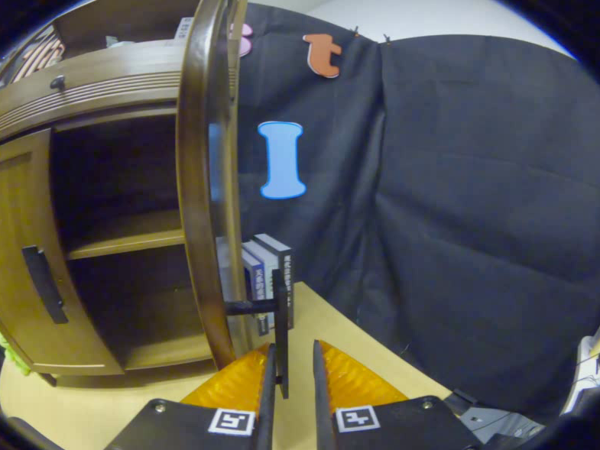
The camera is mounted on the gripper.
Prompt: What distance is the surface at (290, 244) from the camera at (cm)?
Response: 64.8 cm

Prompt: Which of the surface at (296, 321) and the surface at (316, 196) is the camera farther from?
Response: the surface at (316, 196)

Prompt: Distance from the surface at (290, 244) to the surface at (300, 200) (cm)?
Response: 13.3 cm

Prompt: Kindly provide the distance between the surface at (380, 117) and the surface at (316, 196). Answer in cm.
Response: 38.0 cm

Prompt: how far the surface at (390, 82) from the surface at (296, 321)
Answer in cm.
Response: 84.0 cm

